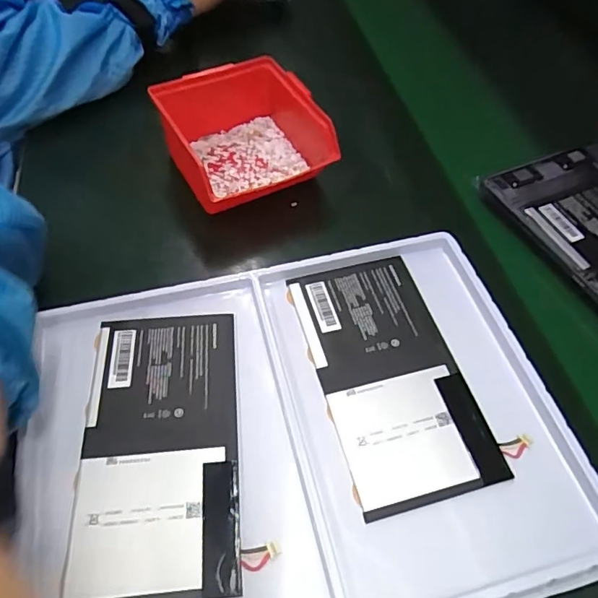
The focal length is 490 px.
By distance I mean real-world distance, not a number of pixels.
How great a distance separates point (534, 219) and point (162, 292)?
0.320 meters

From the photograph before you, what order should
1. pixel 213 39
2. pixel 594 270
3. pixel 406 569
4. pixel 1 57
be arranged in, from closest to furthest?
pixel 406 569 → pixel 594 270 → pixel 1 57 → pixel 213 39

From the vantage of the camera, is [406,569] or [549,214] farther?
[549,214]

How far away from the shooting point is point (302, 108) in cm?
44.4

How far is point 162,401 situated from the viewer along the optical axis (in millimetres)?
313

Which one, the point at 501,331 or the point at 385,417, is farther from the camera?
the point at 501,331

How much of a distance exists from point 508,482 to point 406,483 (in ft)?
0.197

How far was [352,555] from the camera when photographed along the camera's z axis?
10.46 inches

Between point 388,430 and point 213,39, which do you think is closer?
point 388,430

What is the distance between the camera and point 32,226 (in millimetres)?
332

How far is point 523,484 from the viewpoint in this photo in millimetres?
288

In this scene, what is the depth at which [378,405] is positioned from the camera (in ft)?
1.028

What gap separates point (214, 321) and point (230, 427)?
0.080 metres

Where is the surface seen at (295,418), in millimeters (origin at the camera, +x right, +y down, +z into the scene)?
(-3, 76, 312)

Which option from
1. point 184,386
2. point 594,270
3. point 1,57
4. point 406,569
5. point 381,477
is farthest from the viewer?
point 1,57

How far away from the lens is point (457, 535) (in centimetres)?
27.0

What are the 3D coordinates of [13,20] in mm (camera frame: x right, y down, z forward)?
(-263, -257, 454)

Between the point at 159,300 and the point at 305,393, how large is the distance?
0.416ft

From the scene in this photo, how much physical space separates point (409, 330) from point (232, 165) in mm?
234

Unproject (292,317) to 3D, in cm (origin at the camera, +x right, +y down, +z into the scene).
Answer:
(-0.4, 1.3, 35.5)

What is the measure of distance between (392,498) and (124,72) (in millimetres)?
481

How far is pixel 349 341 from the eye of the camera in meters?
0.341

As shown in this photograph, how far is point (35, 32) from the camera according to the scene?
473 mm
